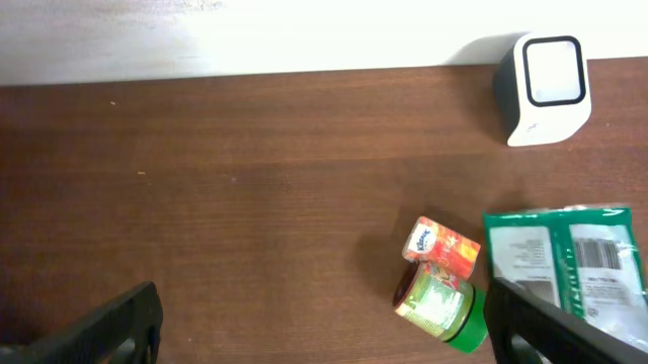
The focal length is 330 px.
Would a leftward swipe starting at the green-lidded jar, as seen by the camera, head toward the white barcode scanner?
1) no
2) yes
1
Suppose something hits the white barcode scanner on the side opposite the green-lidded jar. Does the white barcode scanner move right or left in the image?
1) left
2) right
1
